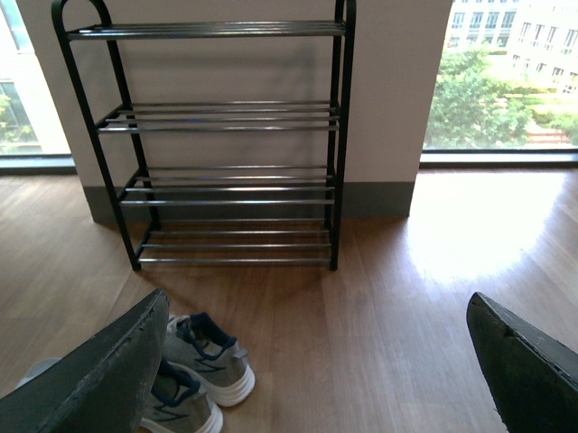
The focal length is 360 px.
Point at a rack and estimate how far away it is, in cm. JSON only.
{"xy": [267, 234], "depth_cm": 103.2}
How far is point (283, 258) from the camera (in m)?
0.93
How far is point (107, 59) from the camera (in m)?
0.82
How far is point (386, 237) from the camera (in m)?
1.01
